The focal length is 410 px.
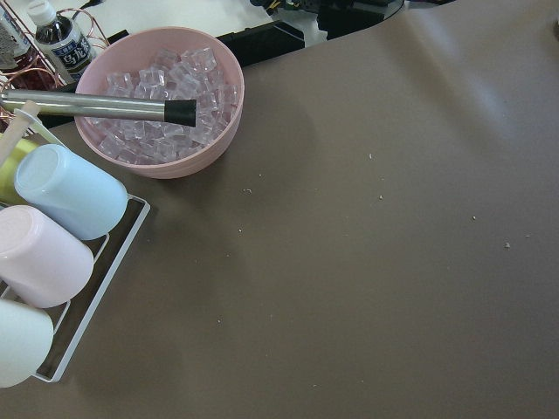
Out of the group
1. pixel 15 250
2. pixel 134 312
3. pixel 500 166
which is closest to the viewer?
pixel 15 250

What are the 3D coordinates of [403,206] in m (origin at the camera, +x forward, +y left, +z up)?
(0.506, -0.154, 0.007)

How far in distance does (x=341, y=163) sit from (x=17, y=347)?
40.1cm

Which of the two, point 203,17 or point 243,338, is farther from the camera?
point 203,17

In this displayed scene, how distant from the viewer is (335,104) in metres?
0.568

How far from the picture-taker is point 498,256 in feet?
1.565

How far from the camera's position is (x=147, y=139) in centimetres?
49.5

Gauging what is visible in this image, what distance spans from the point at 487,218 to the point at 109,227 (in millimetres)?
435

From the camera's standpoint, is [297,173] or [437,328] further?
[297,173]

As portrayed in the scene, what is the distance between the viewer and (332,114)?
0.562 meters

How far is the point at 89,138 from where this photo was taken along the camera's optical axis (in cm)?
46.4

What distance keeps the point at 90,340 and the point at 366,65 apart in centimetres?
51.3

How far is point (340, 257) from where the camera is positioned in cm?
48.6

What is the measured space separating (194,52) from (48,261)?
1.025 feet

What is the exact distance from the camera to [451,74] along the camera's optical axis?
577mm

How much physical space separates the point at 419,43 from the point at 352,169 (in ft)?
0.776

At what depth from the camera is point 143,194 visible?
53.1 centimetres

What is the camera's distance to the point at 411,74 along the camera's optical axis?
58.1cm

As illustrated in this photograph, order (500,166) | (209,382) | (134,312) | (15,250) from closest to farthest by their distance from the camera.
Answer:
(15,250) → (209,382) → (134,312) → (500,166)

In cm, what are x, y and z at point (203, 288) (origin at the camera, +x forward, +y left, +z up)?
(48.1, 9.1, -9.1)

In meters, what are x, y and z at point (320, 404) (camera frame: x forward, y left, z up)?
(0.428, -0.043, -0.203)

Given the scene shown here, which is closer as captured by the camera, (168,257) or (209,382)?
(209,382)

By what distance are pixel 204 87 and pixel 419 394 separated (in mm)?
433
